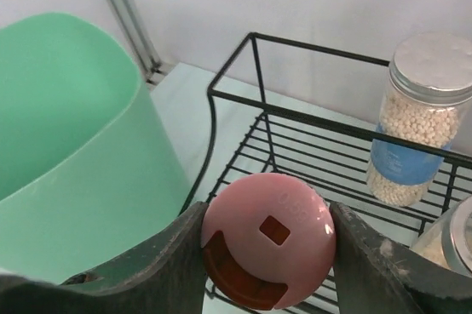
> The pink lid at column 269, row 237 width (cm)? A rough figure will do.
4 centimetres
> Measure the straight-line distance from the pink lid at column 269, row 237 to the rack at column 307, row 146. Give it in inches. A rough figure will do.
17 inches
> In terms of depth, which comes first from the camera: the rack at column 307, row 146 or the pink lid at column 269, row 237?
the pink lid
